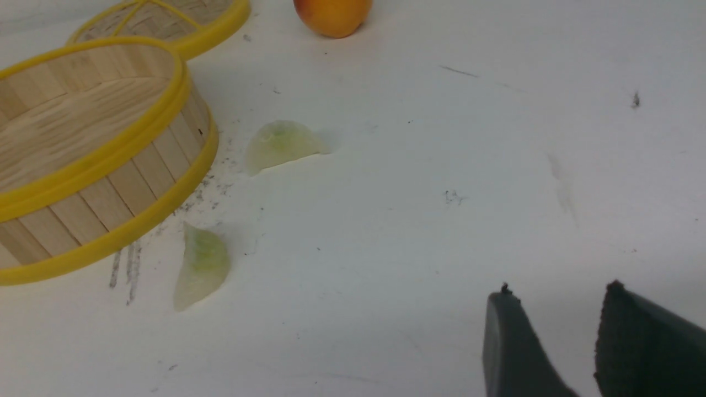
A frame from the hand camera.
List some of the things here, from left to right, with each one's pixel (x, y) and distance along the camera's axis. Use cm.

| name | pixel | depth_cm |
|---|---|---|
| round bamboo steamer basket | [101, 140] | 39.7 |
| pale green vegetable slice | [206, 265] | 29.6 |
| pale green vegetable slice | [278, 142] | 36.9 |

